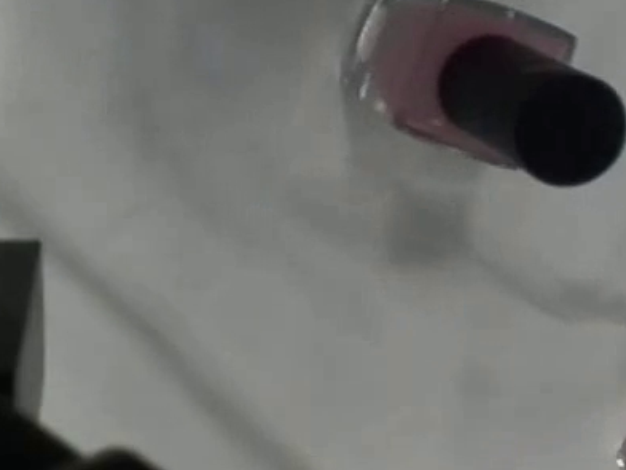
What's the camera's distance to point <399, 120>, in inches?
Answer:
Roughly 8.6 in.
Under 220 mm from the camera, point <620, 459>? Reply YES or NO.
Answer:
NO
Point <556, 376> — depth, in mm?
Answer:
286 mm, roughly.
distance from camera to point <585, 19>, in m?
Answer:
The depth is 0.259 m.
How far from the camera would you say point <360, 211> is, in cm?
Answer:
Estimated at 26.3 cm.
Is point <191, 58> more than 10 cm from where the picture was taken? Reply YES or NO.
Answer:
YES
